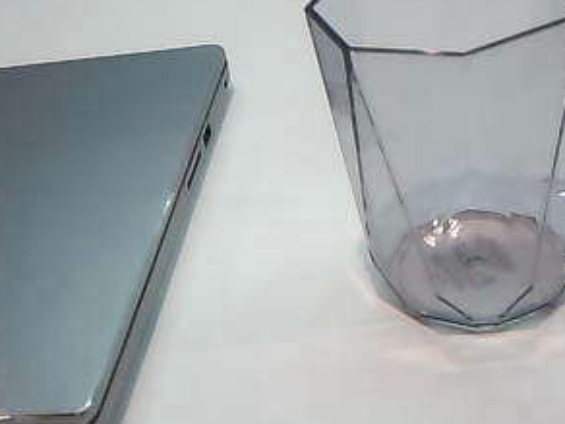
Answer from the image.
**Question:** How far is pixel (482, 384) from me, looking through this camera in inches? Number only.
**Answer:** 10.1

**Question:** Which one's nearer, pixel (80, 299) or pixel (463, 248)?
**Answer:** pixel (463, 248)

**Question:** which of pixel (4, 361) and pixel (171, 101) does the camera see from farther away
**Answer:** pixel (171, 101)

